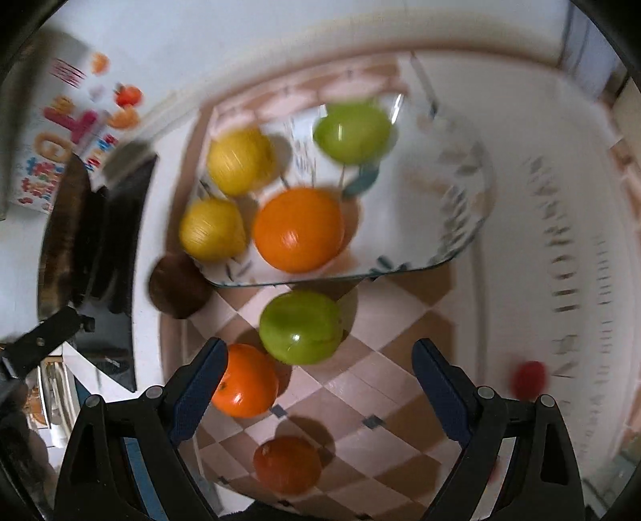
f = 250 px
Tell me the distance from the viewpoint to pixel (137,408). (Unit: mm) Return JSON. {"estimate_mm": 54}
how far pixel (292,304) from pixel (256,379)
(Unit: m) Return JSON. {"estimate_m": 0.064}
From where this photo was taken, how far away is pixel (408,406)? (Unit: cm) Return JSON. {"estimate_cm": 15.7}
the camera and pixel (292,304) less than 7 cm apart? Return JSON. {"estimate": false}
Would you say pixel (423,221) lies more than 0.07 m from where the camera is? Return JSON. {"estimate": true}
